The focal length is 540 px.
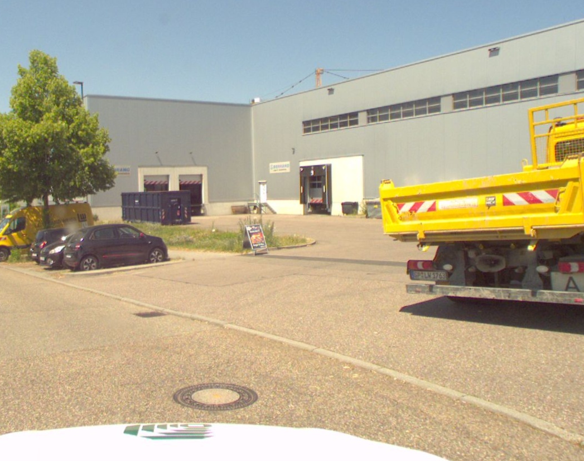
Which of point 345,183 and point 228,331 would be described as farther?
point 345,183

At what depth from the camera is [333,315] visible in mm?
8552

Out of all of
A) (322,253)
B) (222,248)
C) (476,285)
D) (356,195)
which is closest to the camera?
(476,285)

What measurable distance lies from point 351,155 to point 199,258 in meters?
31.2

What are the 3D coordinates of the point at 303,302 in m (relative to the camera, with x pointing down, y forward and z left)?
(1.23, 9.75, -0.10)

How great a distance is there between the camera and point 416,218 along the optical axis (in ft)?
25.6

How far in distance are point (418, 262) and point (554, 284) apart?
1602mm

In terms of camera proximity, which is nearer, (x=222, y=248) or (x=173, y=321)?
(x=173, y=321)

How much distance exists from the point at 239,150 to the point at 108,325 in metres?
49.0

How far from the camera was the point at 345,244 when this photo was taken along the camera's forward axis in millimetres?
22754

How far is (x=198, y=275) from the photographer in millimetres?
14427

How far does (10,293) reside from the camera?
40.0ft

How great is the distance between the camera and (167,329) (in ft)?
26.3

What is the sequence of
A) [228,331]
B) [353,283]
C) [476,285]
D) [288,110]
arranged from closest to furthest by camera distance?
[228,331]
[476,285]
[353,283]
[288,110]

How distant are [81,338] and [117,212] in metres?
42.4

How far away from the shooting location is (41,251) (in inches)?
741

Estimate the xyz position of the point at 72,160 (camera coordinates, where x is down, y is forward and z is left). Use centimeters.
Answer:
(-301, 2183, 951)

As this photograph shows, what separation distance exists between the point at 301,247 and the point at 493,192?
14687mm

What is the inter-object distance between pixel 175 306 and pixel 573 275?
20.0 ft

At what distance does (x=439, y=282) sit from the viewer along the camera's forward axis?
28.2 feet

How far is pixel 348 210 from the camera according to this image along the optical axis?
4725 centimetres

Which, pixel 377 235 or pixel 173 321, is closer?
pixel 173 321

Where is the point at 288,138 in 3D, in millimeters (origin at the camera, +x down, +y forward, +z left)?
(-8777, 53208, 863)
